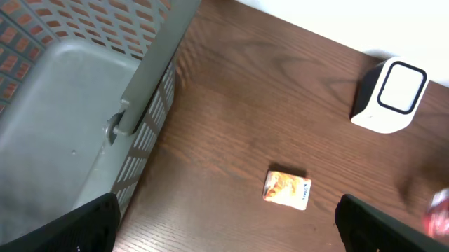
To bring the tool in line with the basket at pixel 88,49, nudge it left.
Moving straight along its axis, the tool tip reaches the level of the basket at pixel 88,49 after 14 in.
